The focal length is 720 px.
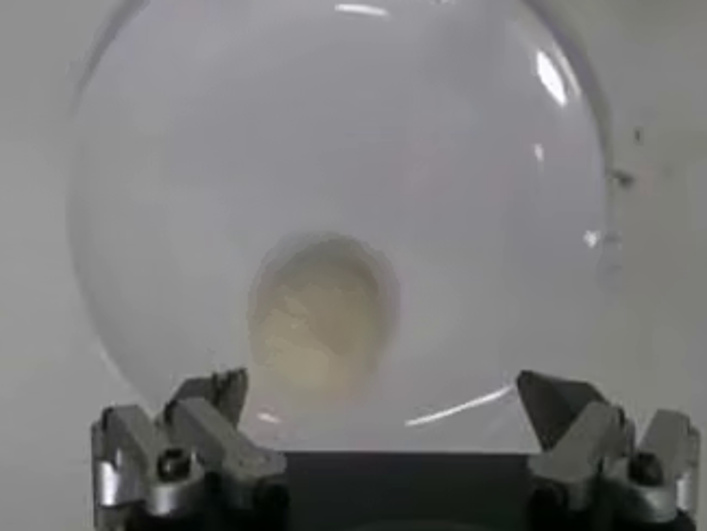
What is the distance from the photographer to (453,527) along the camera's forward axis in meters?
0.145

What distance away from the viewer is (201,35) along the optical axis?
1.248ft

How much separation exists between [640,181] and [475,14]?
5.91 inches

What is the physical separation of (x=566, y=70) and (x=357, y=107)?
125 millimetres

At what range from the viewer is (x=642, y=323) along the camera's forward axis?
462mm

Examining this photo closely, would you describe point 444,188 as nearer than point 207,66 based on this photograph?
No

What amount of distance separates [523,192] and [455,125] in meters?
0.058

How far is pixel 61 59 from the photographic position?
0.389m

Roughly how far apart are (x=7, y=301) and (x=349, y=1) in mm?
254

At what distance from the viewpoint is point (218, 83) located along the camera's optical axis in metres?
0.392

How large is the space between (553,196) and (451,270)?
0.076 metres

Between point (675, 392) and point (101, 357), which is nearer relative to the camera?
point (101, 357)

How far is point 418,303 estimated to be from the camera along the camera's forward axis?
435mm

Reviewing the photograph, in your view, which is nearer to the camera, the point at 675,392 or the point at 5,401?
the point at 5,401

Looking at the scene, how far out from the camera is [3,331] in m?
0.405

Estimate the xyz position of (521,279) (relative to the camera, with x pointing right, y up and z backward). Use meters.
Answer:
(0.102, -0.008, -0.441)

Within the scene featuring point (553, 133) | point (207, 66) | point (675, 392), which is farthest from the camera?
point (675, 392)

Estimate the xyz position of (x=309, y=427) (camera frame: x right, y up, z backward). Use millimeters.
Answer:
(-26, -95, -431)

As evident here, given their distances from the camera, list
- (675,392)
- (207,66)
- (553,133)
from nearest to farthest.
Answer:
(207,66)
(553,133)
(675,392)

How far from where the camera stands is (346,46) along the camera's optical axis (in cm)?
40.3

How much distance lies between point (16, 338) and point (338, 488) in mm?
310

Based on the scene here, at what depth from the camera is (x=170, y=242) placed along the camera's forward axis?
401 millimetres

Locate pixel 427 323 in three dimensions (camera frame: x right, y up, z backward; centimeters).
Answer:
(4.4, -3.4, -43.7)
